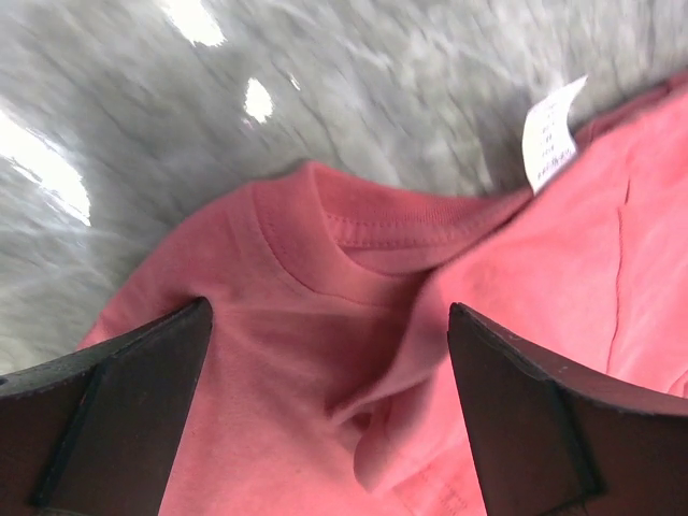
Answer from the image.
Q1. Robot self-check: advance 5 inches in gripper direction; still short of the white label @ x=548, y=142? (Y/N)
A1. N

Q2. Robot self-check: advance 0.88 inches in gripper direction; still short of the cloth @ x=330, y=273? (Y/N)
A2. N

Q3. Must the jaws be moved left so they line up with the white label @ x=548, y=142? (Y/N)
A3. N

